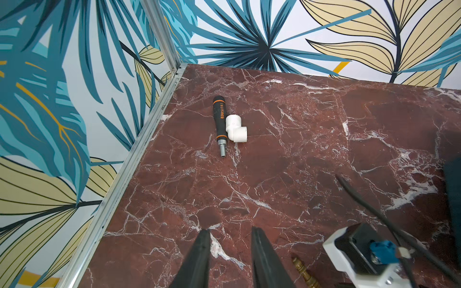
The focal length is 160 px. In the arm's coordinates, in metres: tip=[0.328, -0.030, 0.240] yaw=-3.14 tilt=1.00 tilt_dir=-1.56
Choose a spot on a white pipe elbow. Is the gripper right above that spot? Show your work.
White pipe elbow: pixel (236, 131)
Going straight down, the gripper lands at: (232, 240)
Gap right in the image ≈ 0.010 m
Gap up in the image ≈ 0.200 m
Image right, in the arm's axes = (cos(yaw), sin(yaw)) = (cos(-3.14), sin(-3.14)) = (-1.000, -0.002)
Image up, in the arm's axes = (-sin(yaw), cos(yaw)) = (0.002, -1.000)
Move = gap right × image right + gap up × image up = 0.010 × (-1.000, -0.002) + 0.200 × (0.002, -1.000) = (-0.010, -0.200) m
New position = tip + move = (0.328, -0.030) + (-0.010, -0.200) = (0.318, -0.230) m
Distance to move = √((-0.010)² + (-0.200)²) = 0.200 m
Lined up (within 0.02 m)? 0.200 ≥ 0.02, so no
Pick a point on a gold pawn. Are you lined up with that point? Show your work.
Gold pawn: pixel (308, 276)
Going straight down, the gripper lands at: (232, 240)
Gap right in the image ≈ 0.120 m
Gap up in the image ≈ -0.047 m
Image right, in the arm's axes = (cos(yaw), sin(yaw)) = (cos(-3.14), sin(-3.14)) = (-1.000, -0.002)
Image up, in the arm's axes = (-sin(yaw), cos(yaw)) = (0.002, -1.000)
Move = gap right × image right + gap up × image up = 0.120 × (-1.000, -0.002) + (-0.047) × (0.002, -1.000) = (-0.120, 0.047) m
New position = tip + move = (0.328, -0.030) + (-0.120, 0.047) = (0.208, 0.017) m
Distance to move = √((-0.120)² + 0.047²) = 0.129 m
Lined up (within 0.02 m)? 0.129 ≥ 0.02, so no
